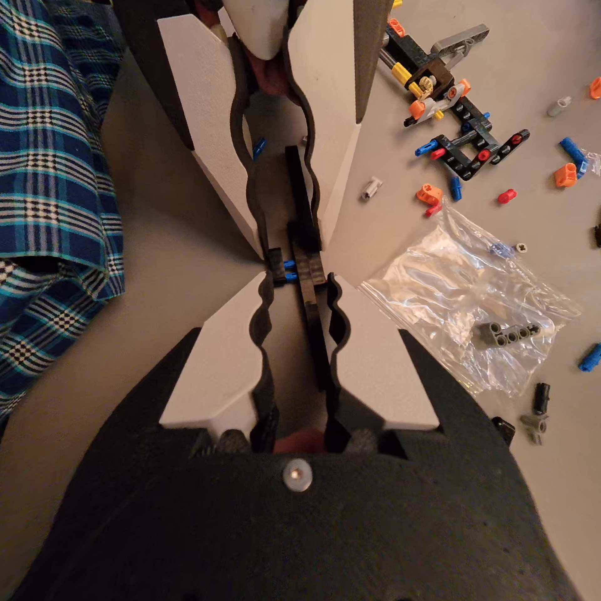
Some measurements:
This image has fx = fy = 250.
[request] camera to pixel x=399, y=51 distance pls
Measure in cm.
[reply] The camera is 19.6 cm from pixel x=399, y=51.
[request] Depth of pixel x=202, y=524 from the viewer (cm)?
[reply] About 4.3 cm.
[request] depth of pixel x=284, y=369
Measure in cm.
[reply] Roughly 14.3 cm.
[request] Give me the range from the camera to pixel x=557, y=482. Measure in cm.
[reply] Its depth is about 13.9 cm.
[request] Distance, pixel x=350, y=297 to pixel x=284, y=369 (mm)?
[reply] It's about 61 mm.
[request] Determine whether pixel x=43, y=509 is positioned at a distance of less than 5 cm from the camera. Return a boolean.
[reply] False
